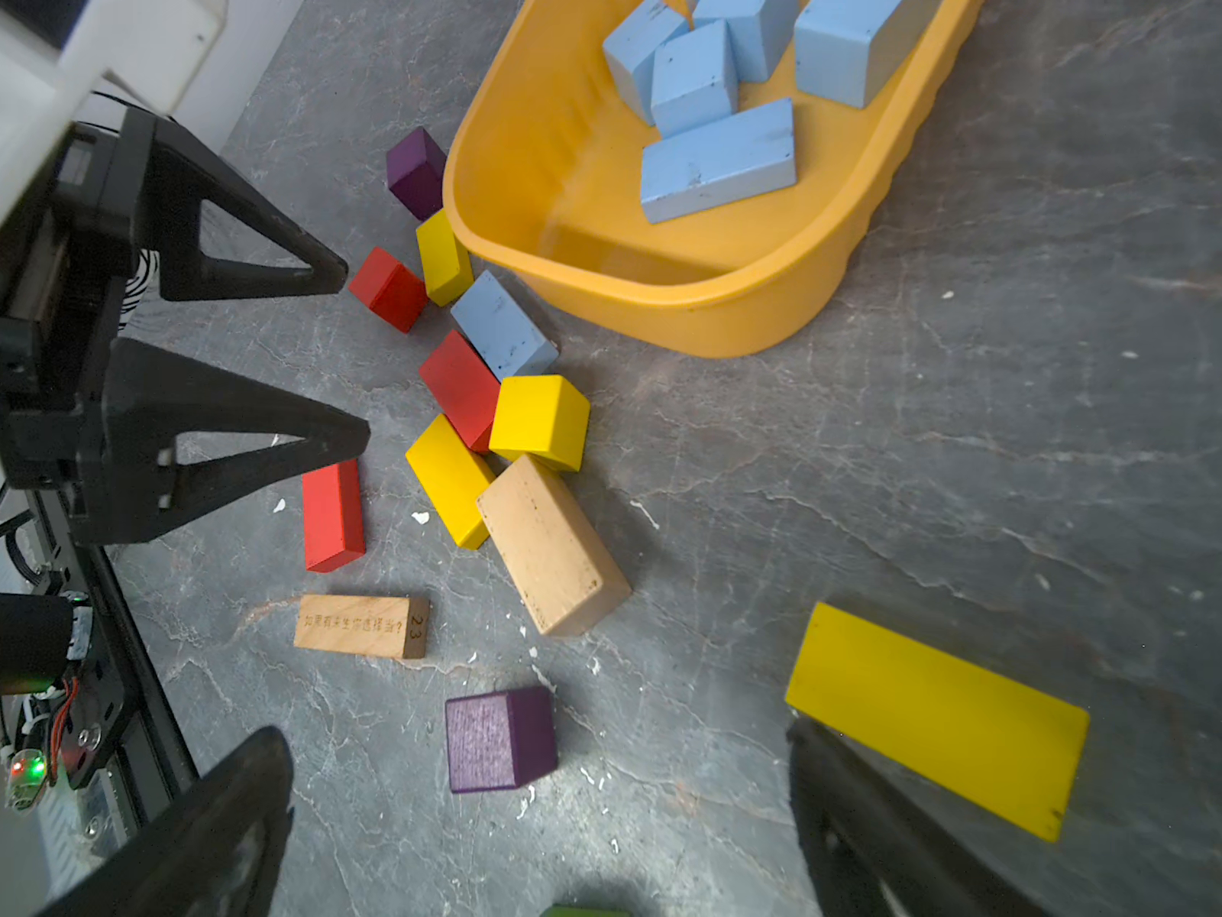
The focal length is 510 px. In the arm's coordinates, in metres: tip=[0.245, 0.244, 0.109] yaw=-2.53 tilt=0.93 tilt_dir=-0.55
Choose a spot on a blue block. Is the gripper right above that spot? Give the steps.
Blue block: pixel (728, 160)
Going straight down, the gripper lands at: (677, 711)
Gap right in the image ≈ 0.045 m
Gap up in the image ≈ 0.191 m
Image right, in the arm's axes = (cos(yaw), sin(yaw)) = (cos(-2.53), sin(-2.53)) = (-0.819, -0.574)
Image up, in the arm's axes = (-sin(yaw), cos(yaw)) = (0.574, -0.819)
Move = gap right × image right + gap up × image up = 0.045 × (-0.819, -0.574) + 0.191 × (0.574, -0.819) = (0.073, -0.182) m
New position = tip + move = (0.245, 0.244) + (0.073, -0.182) = (0.318, 0.062) m
Length of the move = √(0.073² + (-0.182)²) = 0.196 m
Lined up (within 0.02 m)? 0.196 ≥ 0.02, so no
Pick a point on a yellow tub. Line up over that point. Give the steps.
Yellow tub: pixel (744, 291)
Going straight down, the gripper lands at: (677, 711)
Gap right in the image ≈ 0.045 m
Gap up in the image ≈ 0.103 m
Image right, in the arm's axes = (cos(yaw), sin(yaw)) = (cos(-2.53), sin(-2.53)) = (-0.819, -0.574)
Image up, in the arm's axes = (-sin(yaw), cos(yaw)) = (0.574, -0.819)
Move = gap right × image right + gap up × image up = 0.045 × (-0.819, -0.574) + 0.103 × (0.574, -0.819) = (0.022, -0.110) m
New position = tip + move = (0.245, 0.244) + (0.022, -0.110) = (0.267, 0.134) m
Length of the move = √(0.022² + (-0.110)²) = 0.112 m
Lined up before moving (within 0.02 m)? 0.112 ≥ 0.02, so no
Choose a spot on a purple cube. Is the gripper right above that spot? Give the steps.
Purple cube: pixel (499, 727)
Going straight down, the gripper lands at: (677, 711)
Gap right in the image ≈ -0.054 m
Gap up in the image ≈ -0.005 m
Image right, in the arm's axes = (cos(yaw), sin(yaw)) = (cos(-2.53), sin(-2.53)) = (-0.819, -0.574)
Image up, in the arm's axes = (-sin(yaw), cos(yaw)) = (0.574, -0.819)
Move = gap right × image right + gap up × image up = -0.054 × (-0.819, -0.574) + (-0.005) × (0.574, -0.819) = (0.041, 0.035) m
New position = tip + move = (0.245, 0.244) + (0.041, 0.035) = (0.286, 0.279) m
Length of the move = √(0.041² + 0.035²) = 0.054 m
Lined up (within 0.02 m)? 0.054 ≥ 0.02, so no
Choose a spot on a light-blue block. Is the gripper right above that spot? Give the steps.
Light-blue block: pixel (855, 40)
Going straight down, the gripper lands at: (677, 711)
Gap right in the image ≈ 0.091 m
Gap up in the image ≈ 0.205 m
Image right, in the arm's axes = (cos(yaw), sin(yaw)) = (cos(-2.53), sin(-2.53)) = (-0.819, -0.574)
Image up, in the arm's axes = (-sin(yaw), cos(yaw)) = (0.574, -0.819)
Move = gap right × image right + gap up × image up = 0.091 × (-0.819, -0.574) + 0.205 × (0.574, -0.819) = (0.043, -0.220) m
New position = tip + move = (0.245, 0.244) + (0.043, -0.220) = (0.288, 0.024) m
Length of the move = √(0.043² + (-0.220)²) = 0.224 m
Lined up (within 0.02 m)? 0.224 ≥ 0.02, so no
